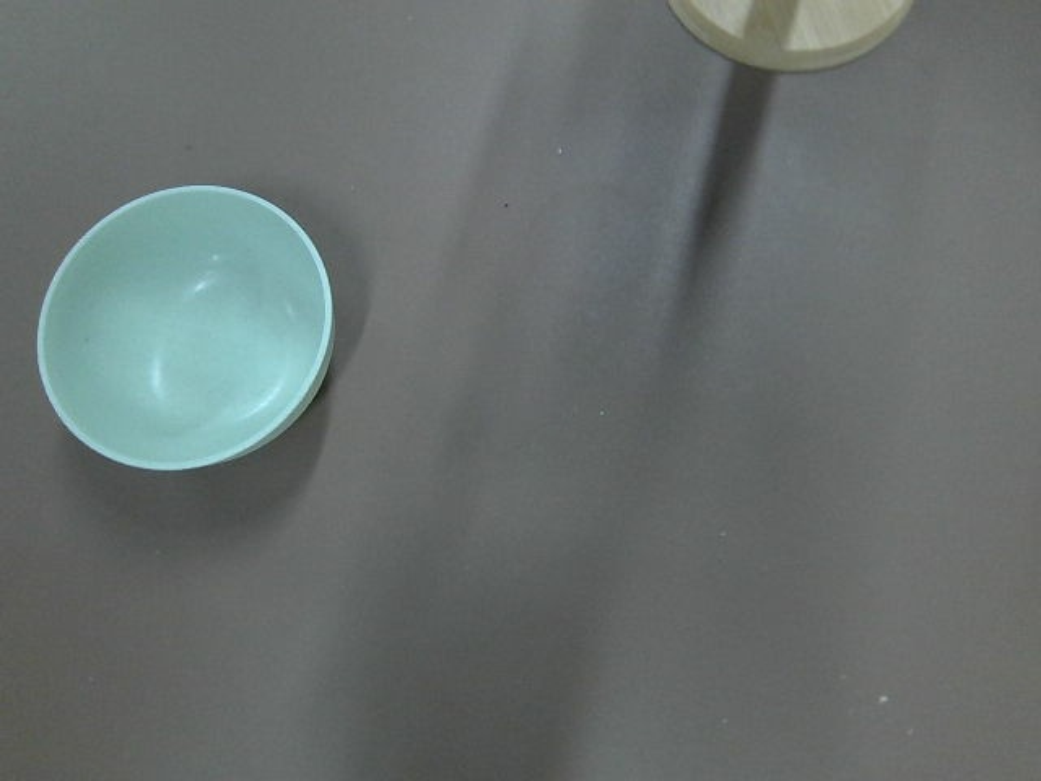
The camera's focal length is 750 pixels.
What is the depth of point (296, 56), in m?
0.437
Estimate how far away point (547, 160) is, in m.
0.415
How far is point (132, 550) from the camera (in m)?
0.374
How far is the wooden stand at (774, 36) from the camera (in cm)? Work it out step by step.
Physical size ~ 10.8 cm
Endpoints: (693, 36), (888, 36)
Size in pixels = 888 - 693 = 195 px
Depth = focal length * physical size / size in pixels = 750 * 10.8 / 195 = 41.5 cm
